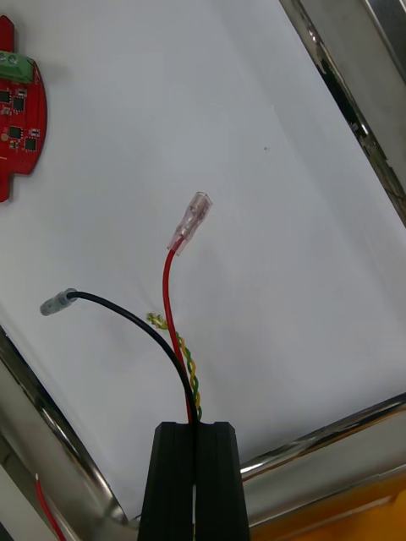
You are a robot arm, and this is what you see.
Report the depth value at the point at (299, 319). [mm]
169 mm
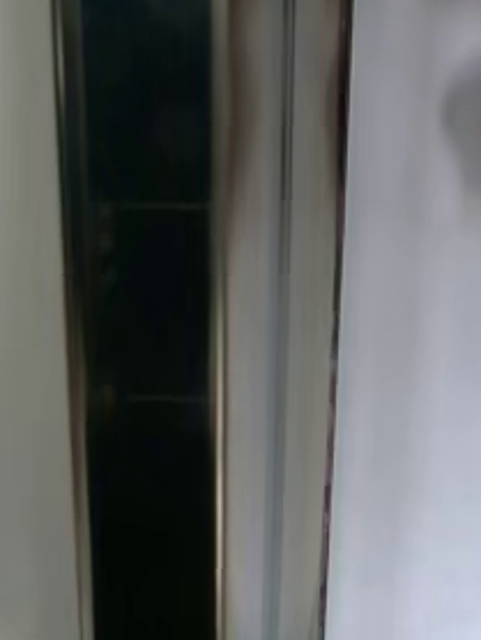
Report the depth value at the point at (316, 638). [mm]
111 mm
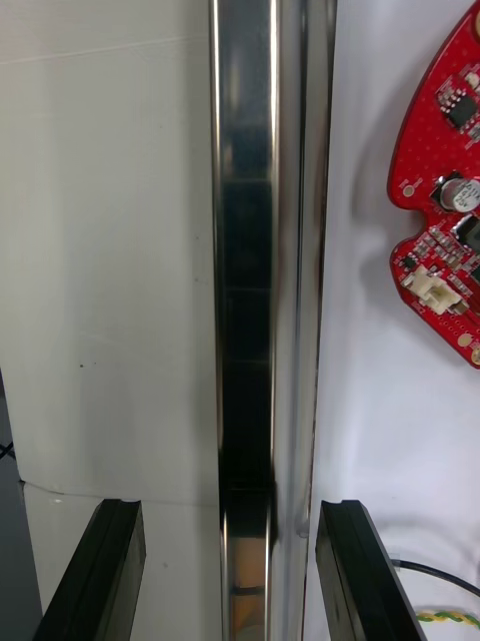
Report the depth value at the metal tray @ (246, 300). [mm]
74 mm
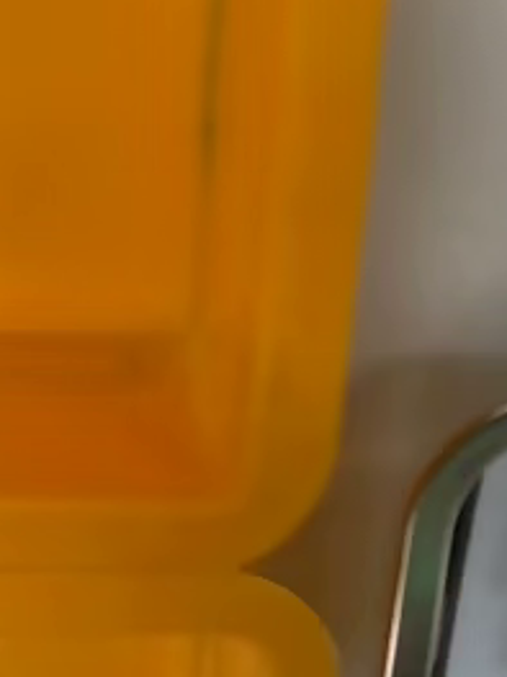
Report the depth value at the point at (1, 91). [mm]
218 mm
